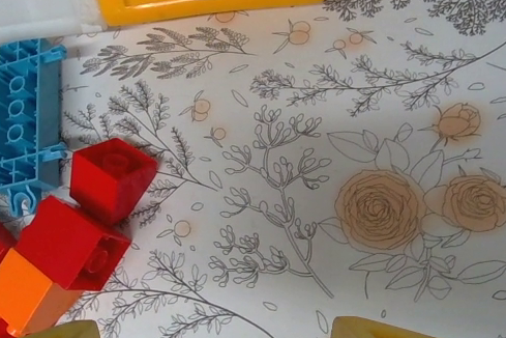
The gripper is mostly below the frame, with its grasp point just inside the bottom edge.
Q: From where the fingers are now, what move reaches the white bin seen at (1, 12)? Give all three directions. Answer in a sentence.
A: The move is 12.3 centimetres to the left, 6.3 centimetres up and 18.8 centimetres forward.
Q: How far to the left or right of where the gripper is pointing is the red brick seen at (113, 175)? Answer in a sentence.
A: That's 4.8 centimetres to the left.
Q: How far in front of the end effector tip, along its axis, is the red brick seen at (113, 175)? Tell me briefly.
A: 11.3 centimetres or so.
